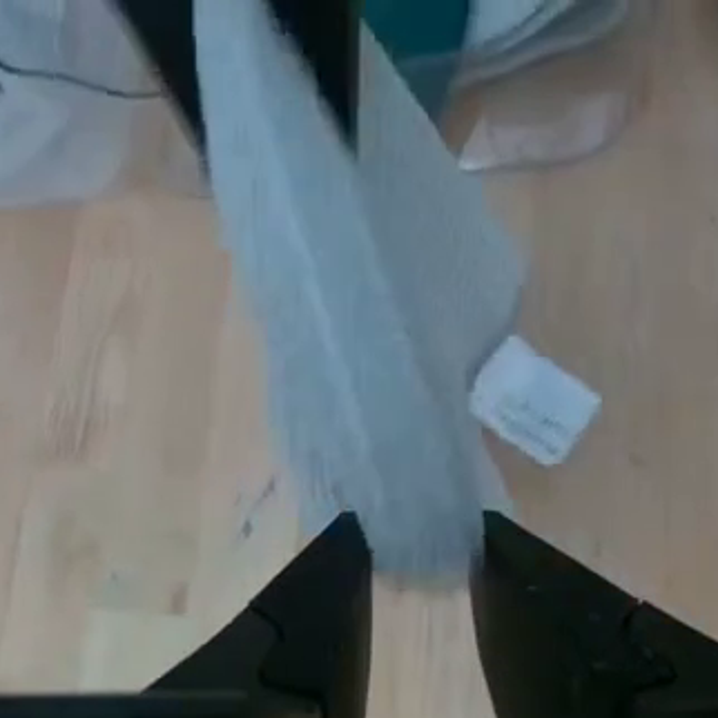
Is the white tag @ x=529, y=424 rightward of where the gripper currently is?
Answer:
Yes.
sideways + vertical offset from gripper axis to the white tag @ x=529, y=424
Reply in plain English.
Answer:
The in-plane displacement from the gripper axis to the white tag @ x=529, y=424 amounts to 6 centimeters right and 5 centimeters down.
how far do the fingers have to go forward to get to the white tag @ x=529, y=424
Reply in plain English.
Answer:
Measured along the approach axis, the fingertips are short of the white tag @ x=529, y=424 by 16 centimeters.
